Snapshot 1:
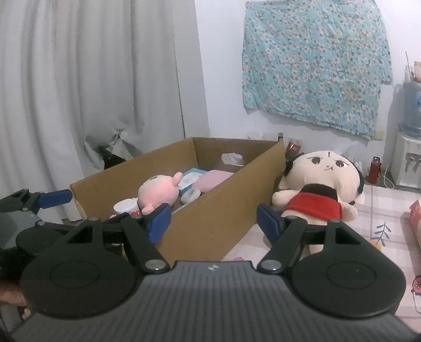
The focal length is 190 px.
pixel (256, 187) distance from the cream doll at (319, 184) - 10.4 centimetres
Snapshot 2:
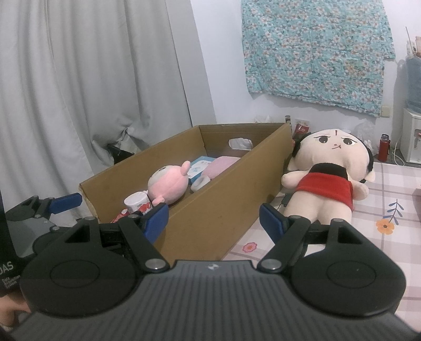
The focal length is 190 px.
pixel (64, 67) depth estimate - 102.5 centimetres
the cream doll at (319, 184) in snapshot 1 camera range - 27.1 centimetres
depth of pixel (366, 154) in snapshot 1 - 122.5 centimetres
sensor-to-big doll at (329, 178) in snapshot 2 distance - 23.6 centimetres
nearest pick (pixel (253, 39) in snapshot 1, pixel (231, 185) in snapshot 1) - Pixel (231, 185) in snapshot 1
